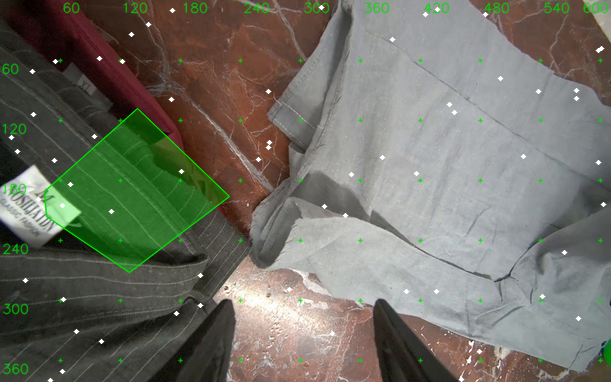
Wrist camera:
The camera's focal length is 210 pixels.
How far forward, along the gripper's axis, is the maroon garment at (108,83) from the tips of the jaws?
Approximately 0.09 metres.
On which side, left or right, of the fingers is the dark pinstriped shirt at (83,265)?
Left, judging by the image.
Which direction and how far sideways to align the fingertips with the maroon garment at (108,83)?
Something like 0.12 metres to the left.
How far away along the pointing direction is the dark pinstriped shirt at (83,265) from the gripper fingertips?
0.02 metres ahead.
